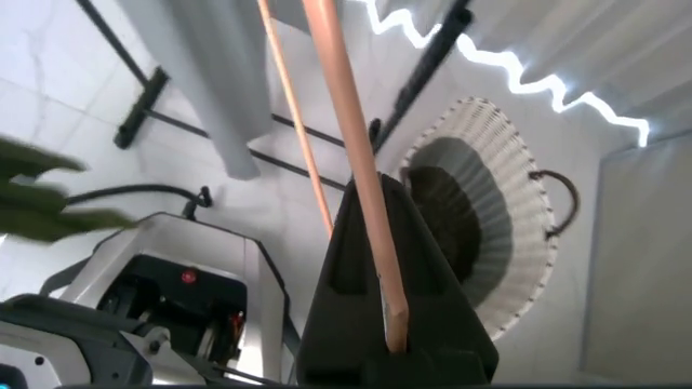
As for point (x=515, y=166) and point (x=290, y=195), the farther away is point (x=290, y=195).
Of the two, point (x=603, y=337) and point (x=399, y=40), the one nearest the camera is point (x=603, y=337).
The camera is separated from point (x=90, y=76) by 111 centimetres.
